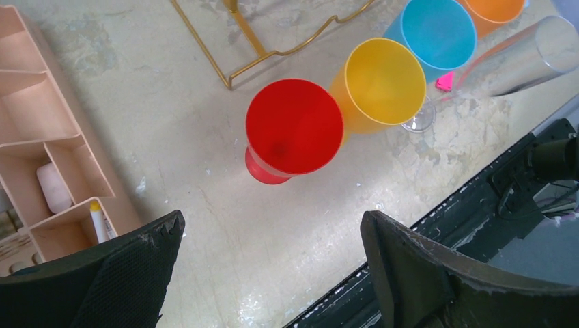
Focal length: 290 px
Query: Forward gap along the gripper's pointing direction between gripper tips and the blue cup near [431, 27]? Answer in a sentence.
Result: The forward distance from the fingertips along the approach axis to the blue cup near [431, 27] is 256 millimetres.
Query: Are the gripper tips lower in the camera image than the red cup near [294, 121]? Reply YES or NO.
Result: YES.
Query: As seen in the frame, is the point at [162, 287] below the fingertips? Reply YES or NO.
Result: YES.
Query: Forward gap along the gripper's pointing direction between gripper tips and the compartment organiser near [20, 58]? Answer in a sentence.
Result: The forward distance from the fingertips along the approach axis to the compartment organiser near [20, 58] is 254 millimetres.
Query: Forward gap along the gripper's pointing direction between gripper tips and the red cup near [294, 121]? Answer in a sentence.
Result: The forward distance from the fingertips along the approach axis to the red cup near [294, 121] is 163 millimetres.
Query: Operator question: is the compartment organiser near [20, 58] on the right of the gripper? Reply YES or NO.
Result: NO
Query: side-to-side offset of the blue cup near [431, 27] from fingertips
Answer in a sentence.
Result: In the left-right direction, the blue cup near [431, 27] is displaced from the claw by 163 millimetres right.
